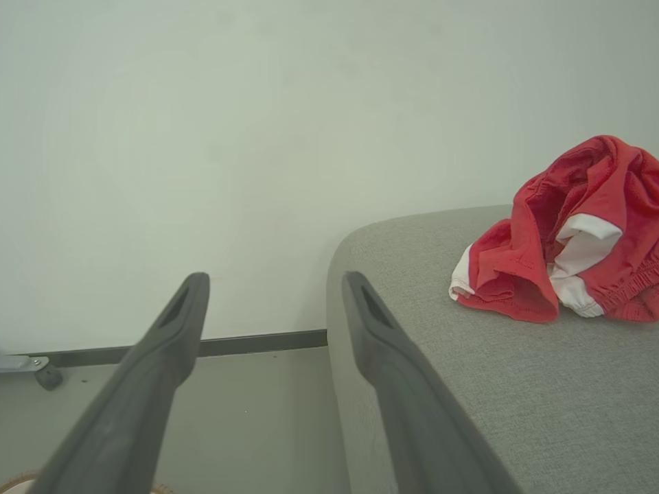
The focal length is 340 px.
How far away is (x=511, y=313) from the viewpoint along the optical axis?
0.313 meters

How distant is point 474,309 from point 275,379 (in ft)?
1.635

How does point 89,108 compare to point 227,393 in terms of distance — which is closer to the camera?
point 89,108

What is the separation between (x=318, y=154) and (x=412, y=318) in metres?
0.352

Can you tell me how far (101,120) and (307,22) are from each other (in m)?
0.366

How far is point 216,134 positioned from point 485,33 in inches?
17.17

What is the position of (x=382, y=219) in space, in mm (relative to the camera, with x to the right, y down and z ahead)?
(96, -50, 652)

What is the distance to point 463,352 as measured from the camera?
29.0cm

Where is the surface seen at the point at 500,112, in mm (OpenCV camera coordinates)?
(271, -215, 586)

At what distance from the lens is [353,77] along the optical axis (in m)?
0.545

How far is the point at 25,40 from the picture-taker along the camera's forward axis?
472mm

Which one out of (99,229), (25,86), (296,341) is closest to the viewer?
(25,86)

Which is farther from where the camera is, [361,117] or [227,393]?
[227,393]

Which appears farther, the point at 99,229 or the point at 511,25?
the point at 99,229

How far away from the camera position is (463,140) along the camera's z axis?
1.972 ft

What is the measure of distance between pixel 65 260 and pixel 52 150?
0.742ft

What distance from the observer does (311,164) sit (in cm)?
59.7

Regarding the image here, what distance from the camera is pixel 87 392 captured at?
666mm

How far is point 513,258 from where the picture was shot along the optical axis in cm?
30.3

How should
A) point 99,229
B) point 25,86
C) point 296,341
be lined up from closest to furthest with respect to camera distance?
point 25,86 < point 99,229 < point 296,341

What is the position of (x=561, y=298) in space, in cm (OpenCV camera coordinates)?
(19.1, 4.3, 29.5)

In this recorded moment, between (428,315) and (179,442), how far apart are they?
524 millimetres

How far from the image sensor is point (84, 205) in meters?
0.589
